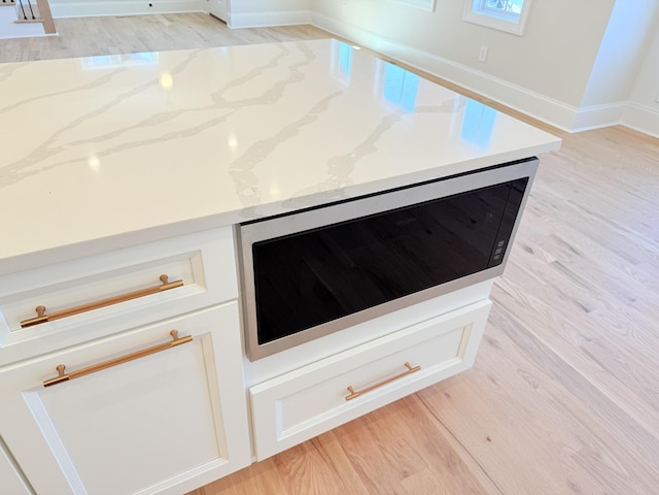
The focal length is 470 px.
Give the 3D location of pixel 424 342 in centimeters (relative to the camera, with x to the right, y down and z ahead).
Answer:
(26, 26, 128)

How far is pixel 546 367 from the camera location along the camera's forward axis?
1648mm

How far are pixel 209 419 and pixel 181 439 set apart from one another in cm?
7

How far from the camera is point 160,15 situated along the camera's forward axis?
658cm

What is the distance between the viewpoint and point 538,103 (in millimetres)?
3709

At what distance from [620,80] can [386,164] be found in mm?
3533

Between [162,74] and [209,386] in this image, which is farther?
[162,74]

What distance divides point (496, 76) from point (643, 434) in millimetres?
3318

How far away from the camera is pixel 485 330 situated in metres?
1.80

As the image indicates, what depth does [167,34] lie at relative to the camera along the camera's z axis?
222 inches

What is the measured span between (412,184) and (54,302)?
2.18 feet

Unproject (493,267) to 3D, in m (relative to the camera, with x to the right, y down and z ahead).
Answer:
(0.44, 0.05, 1.26)

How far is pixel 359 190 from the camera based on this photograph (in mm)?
859

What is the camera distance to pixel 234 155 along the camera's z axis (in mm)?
909

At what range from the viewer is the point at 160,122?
1.03 meters

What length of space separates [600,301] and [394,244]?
1.37 metres

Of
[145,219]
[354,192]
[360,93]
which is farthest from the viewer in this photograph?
[360,93]

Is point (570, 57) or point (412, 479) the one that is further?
point (570, 57)

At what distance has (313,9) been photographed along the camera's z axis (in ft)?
20.9

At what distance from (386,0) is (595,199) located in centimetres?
338

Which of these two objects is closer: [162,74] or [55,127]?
[55,127]

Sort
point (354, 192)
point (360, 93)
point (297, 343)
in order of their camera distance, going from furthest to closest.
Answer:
point (360, 93) > point (297, 343) > point (354, 192)

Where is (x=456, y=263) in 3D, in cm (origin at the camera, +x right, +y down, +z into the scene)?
(32, 4, 118)
